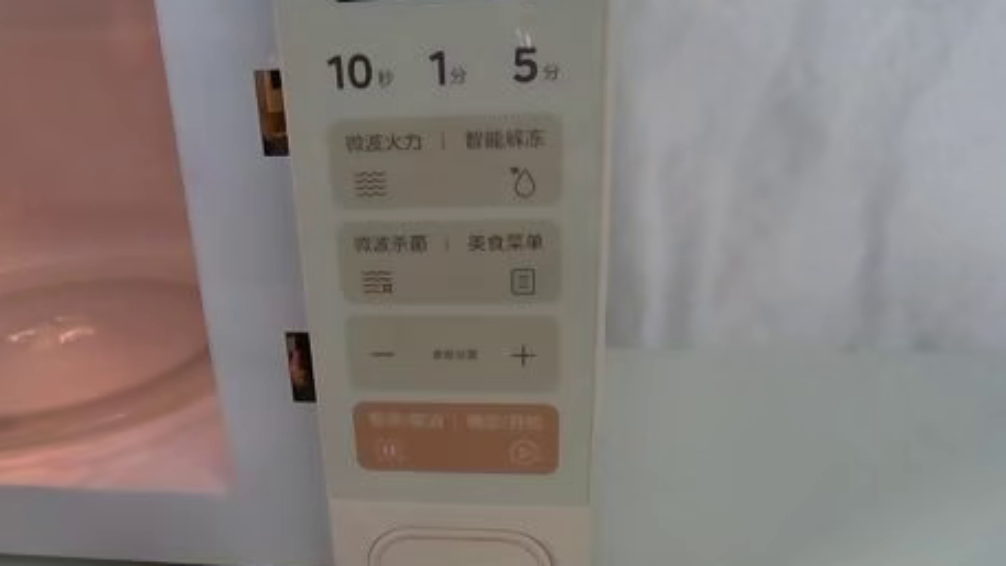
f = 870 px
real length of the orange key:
0.058 m
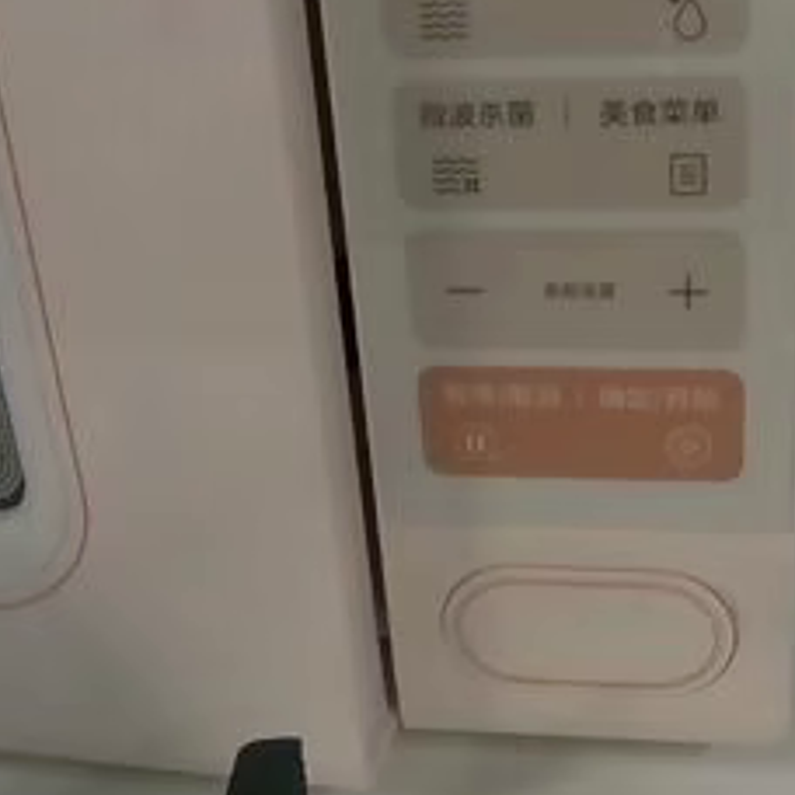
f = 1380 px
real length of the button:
0.057 m
